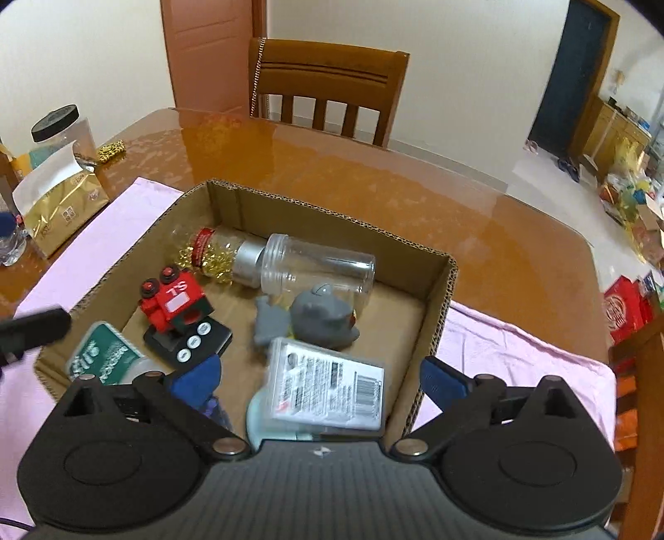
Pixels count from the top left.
farther from viewpoint the green-and-white packet located at (104,357) vs the black remote located at (195,339): the black remote
viewer distance to the glossy brown table located at (374,187): 40 centimeters
the grey shark toy located at (324,316) depth estimate: 20 centimeters
the surface at (535,340) depth from viewpoint: 27 centimeters
the surface at (165,197) minus the red toy train located at (176,305) depth: 16 centimeters
camera-nearest of the open cardboard box located at (436,328) and the surface at (514,266): the open cardboard box located at (436,328)
nearer the camera, the surface at (414,125) or the surface at (478,273): the surface at (478,273)
